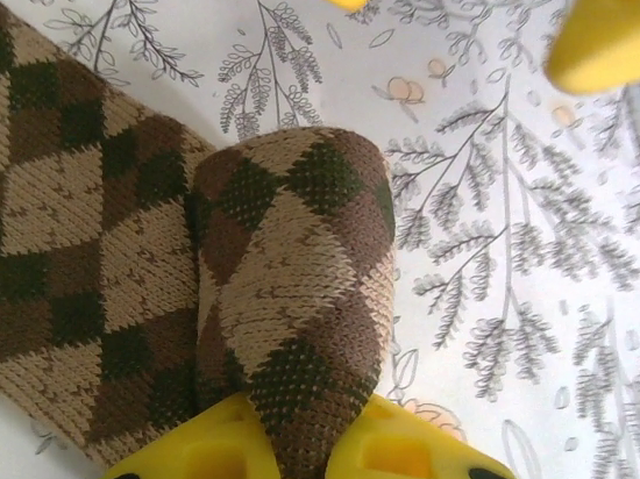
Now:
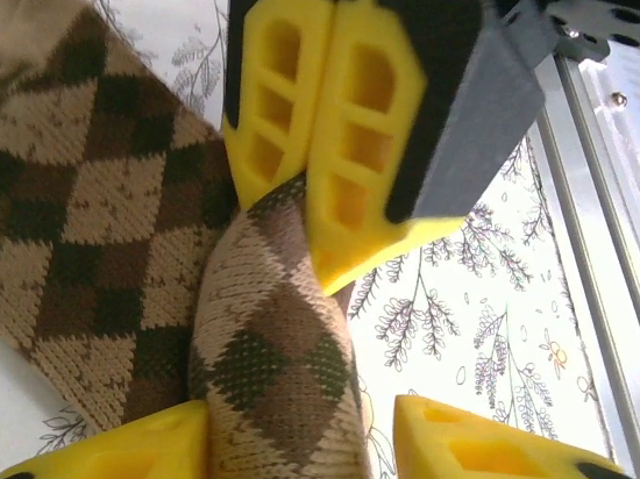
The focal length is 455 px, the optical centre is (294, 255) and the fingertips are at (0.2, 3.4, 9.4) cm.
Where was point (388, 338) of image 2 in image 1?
[478, 366]
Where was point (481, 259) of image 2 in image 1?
[578, 259]
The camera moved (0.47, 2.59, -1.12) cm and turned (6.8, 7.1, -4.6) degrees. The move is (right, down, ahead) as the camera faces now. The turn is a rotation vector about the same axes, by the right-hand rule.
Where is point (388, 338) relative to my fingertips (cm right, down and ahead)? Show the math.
Same point in image 1: (478, 366)
Lens distortion: small
Corrected for the turn = (478, 366) rotated by (-6.8, -7.1, 4.6) degrees = (409, 432)
Shift in y = 432 - 338 = 94 px
Pixels from centre = 432 - 255 = 177 px
Depth = (focal length * move down - pixels from centre * move ahead) / shift = (455 * 2.59 - 177 * (-1.12)) / 94 = (1178.45 - (-198.24)) / 94 = 1376.69 / 94 = 14.6 cm
Right of the camera = (x - centre x) * depth / focal length = (388 - 294) * 14.6 / 455 = 3.0 cm
Down from the camera = (y - centre y) * depth / focal length = (338 - 255) * 14.6 / 455 = 2.7 cm
Offset = (right, down, depth) - fingertips = (3.0, 2.7, 14.6) - (0.2, 3.4, 9.4) = (2.8, -0.7, 5.2) cm
Between the fingers? no
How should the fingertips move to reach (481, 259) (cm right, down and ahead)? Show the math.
Same point in image 1: (578, 259)
Lens distortion: small
Corrected for the turn = (578, 259) rotated by (-6.8, -7.1, 4.6) degrees = (504, 331)
Shift in y = 331 - 259 = 72 px
Pixels from centre = 331 - 255 = 76 px
Depth = (focal length * move down - pixels from centre * move ahead) / shift = (455 * 2.59 - 76 * (-1.12)) / 72 = (1178.45 - (-85.12)) / 72 = 1263.57 / 72 = 17.5 cm
Right of the camera = (x - centre x) * depth / focal length = (481 - 294) * 17.5 / 455 = 7.2 cm
Down from the camera = (y - centre y) * depth / focal length = (259 - 255) * 17.5 / 455 = 0.2 cm
Offset = (right, down, depth) - fingertips = (7.2, 0.2, 17.5) - (0.2, 3.4, 9.4) = (7.0, -3.2, 8.1) cm
Between the fingers? no
